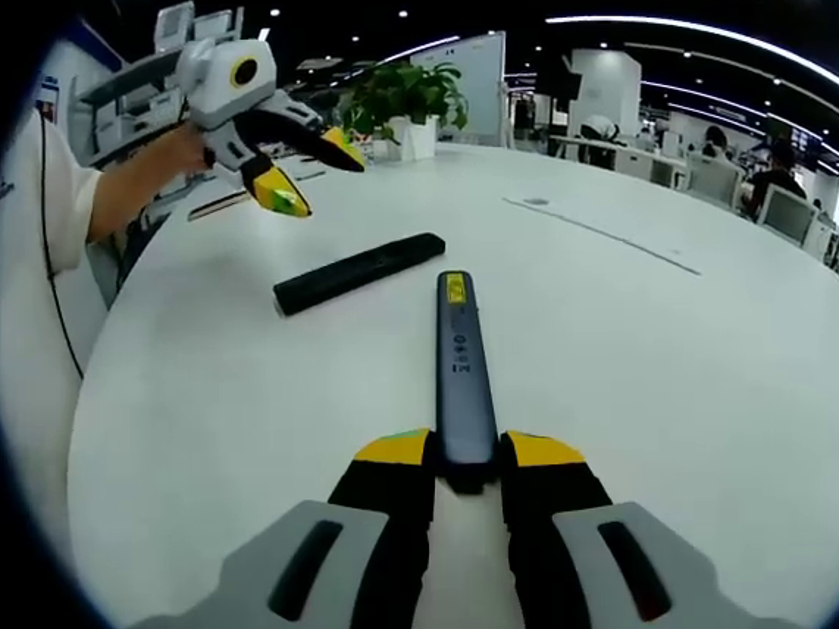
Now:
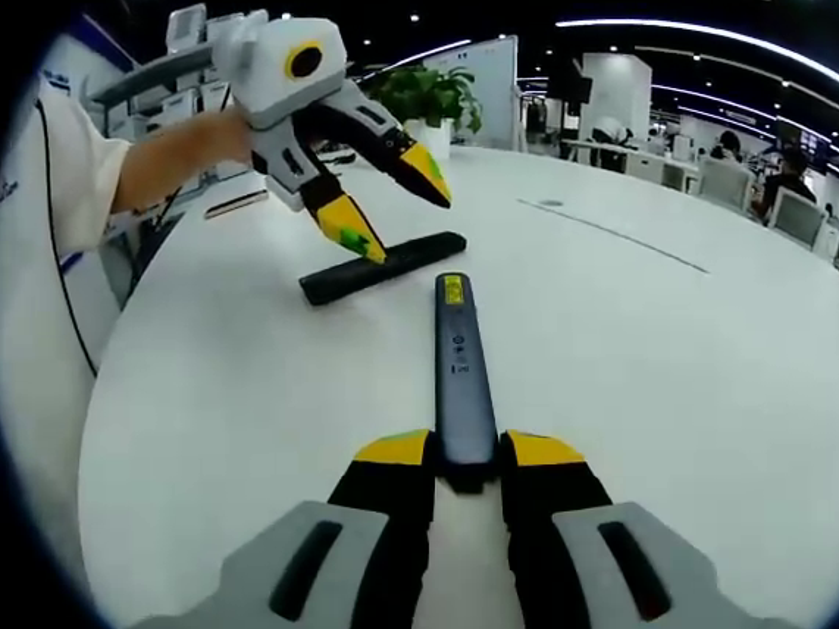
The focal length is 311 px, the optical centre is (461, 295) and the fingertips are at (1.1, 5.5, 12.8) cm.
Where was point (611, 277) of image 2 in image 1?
[600, 279]
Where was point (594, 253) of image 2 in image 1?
[581, 254]
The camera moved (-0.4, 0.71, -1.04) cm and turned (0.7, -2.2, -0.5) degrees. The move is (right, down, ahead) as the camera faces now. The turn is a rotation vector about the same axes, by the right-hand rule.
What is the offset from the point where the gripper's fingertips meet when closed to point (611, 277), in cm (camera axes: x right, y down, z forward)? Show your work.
In image 1: (600, 279)
Lens distortion: small
Without the rotation = (600, 279) rotated by (-0.7, 2.2, 0.5) degrees = (615, 284)
Parallax in y = 284 − 277 = 7 px, too small to triangulate
Depth by eye ≈ 25.2 cm
Right of the camera ≈ 13.3 cm
Down from the camera ≈ -1.7 cm
From the fingertips = (right, down, depth) − fingertips = (13.3, -1.7, 25.2) − (1.1, 5.5, 12.8) = (12.2, -7.2, 12.4) cm
Between the fingers? no
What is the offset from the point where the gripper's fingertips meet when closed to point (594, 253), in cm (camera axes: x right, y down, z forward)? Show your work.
In image 1: (581, 254)
Lens distortion: small
Without the rotation = (581, 254) rotated by (-0.7, 2.2, 0.5) degrees = (595, 258)
Parallax in y = 258 − 253 = 5 px, too small to triangulate
Depth by eye ≈ 29.4 cm
Right of the camera ≈ 13.5 cm
Down from the camera ≈ -4.3 cm
From the fingertips = (right, down, depth) − fingertips = (13.5, -4.3, 29.4) − (1.1, 5.5, 12.8) = (12.4, -9.8, 16.6) cm
Between the fingers? no
